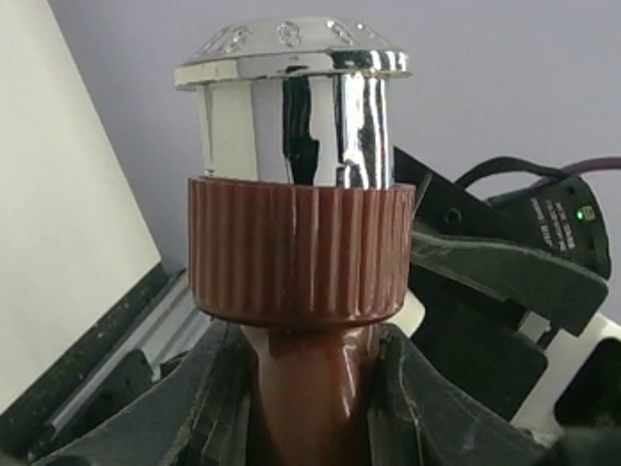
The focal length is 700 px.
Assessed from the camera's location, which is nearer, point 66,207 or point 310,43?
point 310,43

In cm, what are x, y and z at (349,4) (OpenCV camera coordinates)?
(4.4, -25.3, 77.3)

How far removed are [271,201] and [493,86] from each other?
0.719 metres

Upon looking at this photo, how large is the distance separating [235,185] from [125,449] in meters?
0.043

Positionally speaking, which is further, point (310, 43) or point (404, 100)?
point (404, 100)

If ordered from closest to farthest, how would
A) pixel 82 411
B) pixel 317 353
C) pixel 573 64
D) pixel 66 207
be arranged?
pixel 317 353 → pixel 82 411 → pixel 66 207 → pixel 573 64

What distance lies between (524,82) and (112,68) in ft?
1.564

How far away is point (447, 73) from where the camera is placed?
2.545 feet

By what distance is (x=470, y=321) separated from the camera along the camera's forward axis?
0.258m

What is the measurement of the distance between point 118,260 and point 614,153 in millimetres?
557

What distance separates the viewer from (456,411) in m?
0.088

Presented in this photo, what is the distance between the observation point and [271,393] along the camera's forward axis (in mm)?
103

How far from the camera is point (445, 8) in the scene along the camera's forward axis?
757 millimetres

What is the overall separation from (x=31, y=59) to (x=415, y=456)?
0.718 meters

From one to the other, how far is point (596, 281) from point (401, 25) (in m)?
0.584

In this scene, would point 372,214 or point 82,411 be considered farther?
point 82,411

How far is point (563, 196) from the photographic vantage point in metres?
0.333

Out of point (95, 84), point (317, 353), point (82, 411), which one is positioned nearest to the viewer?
point (317, 353)

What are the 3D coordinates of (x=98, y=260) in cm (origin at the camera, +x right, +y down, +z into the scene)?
(-21.4, 2.8, 71.0)

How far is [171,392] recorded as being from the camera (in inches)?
3.81

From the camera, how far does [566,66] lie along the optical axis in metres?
0.754

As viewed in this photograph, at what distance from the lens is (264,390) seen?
10.4 cm

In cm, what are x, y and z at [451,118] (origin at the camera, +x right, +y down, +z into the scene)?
(15.9, -13.0, 78.9)
